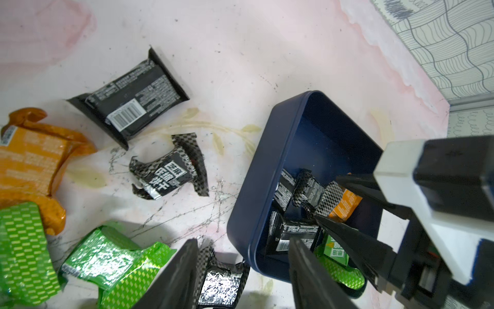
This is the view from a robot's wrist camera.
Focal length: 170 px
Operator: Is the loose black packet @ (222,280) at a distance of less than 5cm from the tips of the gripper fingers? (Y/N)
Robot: N
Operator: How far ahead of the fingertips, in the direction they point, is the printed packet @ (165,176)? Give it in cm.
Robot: 6.5cm
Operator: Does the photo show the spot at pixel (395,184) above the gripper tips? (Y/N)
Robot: Y
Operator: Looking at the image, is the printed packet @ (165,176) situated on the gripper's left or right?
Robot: left
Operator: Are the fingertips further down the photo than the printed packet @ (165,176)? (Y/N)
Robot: Y
